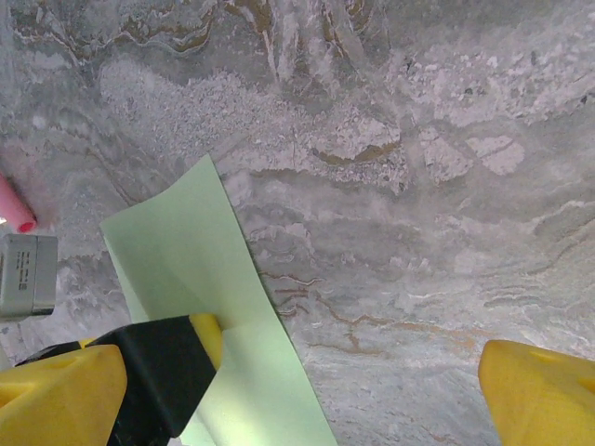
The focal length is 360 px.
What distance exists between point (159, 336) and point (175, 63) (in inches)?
5.81

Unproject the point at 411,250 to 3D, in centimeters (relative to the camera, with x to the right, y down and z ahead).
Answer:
(4.4, 1.1, 14.1)

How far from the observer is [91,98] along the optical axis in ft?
0.885

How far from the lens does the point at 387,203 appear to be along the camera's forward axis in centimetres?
14.3

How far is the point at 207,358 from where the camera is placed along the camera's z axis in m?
0.198

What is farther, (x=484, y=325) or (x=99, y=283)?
(x=99, y=283)

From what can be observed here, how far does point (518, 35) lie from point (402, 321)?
109 mm

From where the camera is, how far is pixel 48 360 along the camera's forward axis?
0.081 meters

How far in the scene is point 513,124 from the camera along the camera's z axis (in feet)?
0.362

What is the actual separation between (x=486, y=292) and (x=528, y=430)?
0.057 m

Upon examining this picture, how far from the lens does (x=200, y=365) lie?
0.193 metres

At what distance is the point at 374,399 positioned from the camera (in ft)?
0.561

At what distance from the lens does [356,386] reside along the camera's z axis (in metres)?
0.176

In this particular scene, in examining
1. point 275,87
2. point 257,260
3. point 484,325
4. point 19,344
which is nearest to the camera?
point 484,325

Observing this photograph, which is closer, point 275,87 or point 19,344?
point 275,87

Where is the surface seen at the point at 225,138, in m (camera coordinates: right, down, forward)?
(-0.039, -0.045, 0.191)

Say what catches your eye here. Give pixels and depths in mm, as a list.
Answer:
- sheet (204,269): 232 mm

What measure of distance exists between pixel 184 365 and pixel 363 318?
0.096m
